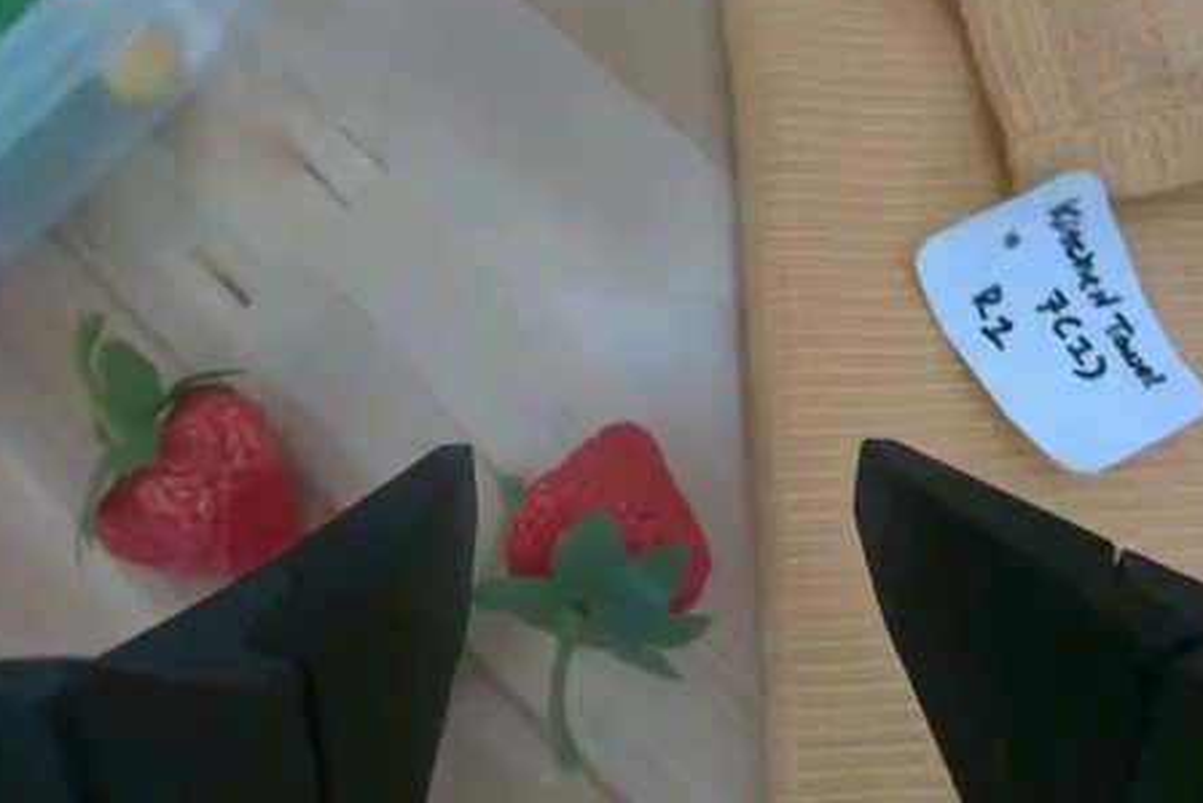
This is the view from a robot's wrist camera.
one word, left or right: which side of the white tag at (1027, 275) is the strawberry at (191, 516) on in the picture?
left
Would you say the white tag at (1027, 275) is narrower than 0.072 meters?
Yes
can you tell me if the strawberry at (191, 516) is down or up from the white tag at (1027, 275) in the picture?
down
